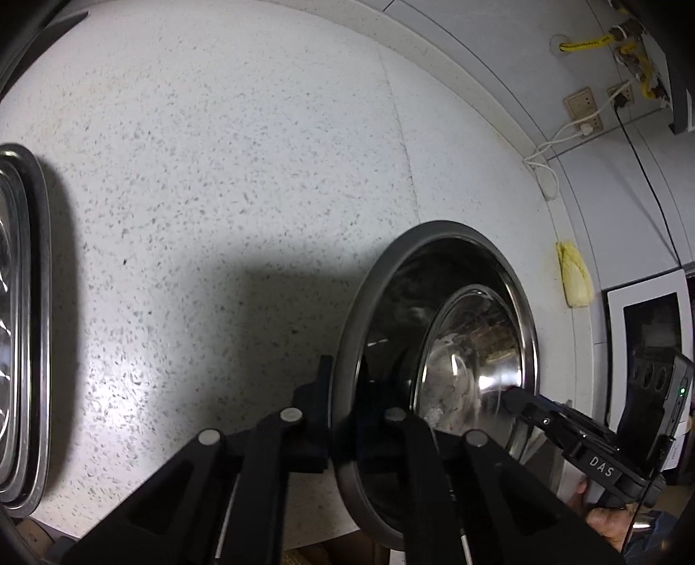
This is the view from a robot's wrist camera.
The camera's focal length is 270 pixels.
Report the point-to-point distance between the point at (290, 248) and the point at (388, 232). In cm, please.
7.1 centimeters.
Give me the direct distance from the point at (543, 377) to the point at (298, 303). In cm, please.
35.5 centimeters.
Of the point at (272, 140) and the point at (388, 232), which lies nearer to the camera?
The point at (272, 140).
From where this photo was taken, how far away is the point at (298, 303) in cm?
13.0 centimeters.
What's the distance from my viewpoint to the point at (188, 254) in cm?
10.7 centimeters.
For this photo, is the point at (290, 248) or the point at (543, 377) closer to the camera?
The point at (290, 248).
